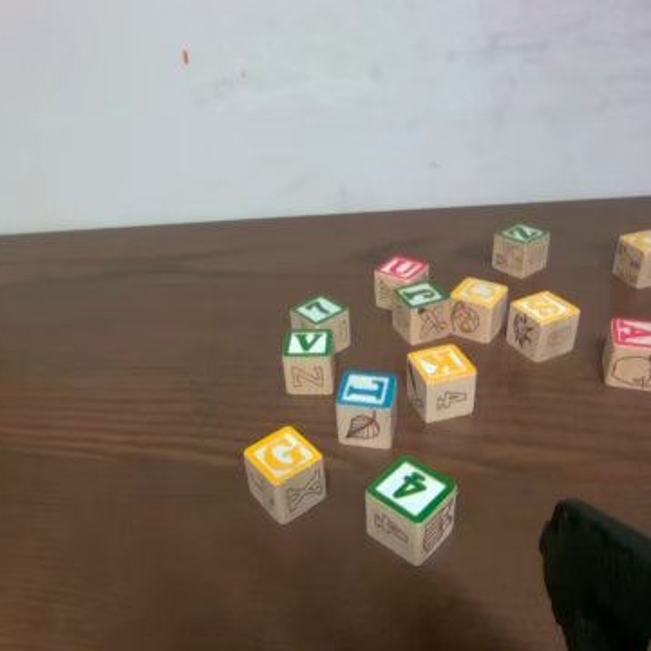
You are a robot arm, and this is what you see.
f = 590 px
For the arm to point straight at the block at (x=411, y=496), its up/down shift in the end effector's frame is 110 millimetres down.
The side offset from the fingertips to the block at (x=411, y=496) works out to 71 millimetres to the right.
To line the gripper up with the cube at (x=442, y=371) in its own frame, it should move 107 millimetres to the right and 96 millimetres down.
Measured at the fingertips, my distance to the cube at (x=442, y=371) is 257 millimetres.
